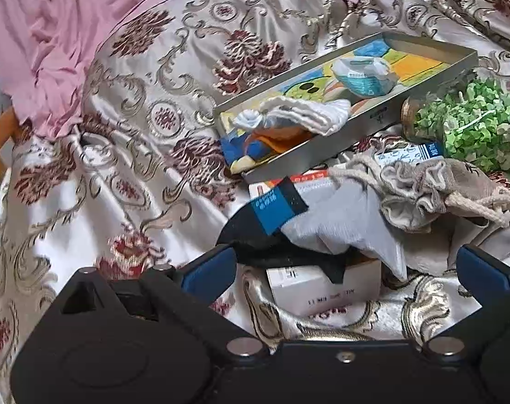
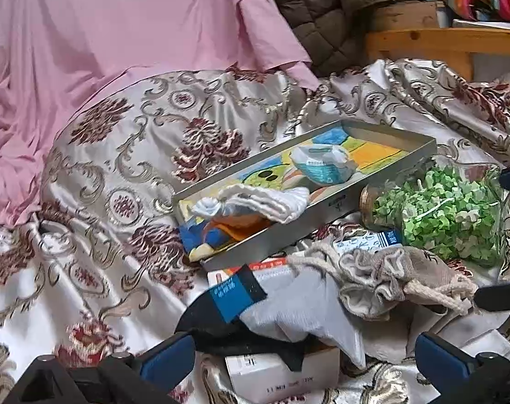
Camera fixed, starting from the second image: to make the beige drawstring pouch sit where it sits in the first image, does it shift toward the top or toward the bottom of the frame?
Toward the top.
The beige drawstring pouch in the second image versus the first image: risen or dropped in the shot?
Dropped.
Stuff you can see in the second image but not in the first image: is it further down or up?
Up.
